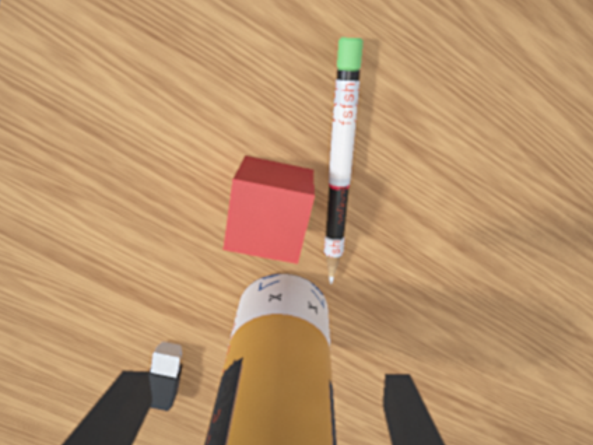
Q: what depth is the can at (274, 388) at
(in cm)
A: Depth: 14.8 centimeters.
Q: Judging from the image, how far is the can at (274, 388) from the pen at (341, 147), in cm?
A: Approximately 10.8 centimeters.
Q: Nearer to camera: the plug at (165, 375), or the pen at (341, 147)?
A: The nearer one is the pen.
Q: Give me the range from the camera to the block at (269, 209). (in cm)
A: It's roughly 16.7 centimeters from the lens.
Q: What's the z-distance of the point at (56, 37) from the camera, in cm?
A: Its depth is about 17.2 centimeters.
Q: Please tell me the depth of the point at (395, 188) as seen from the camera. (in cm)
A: 19.9 centimeters or so.
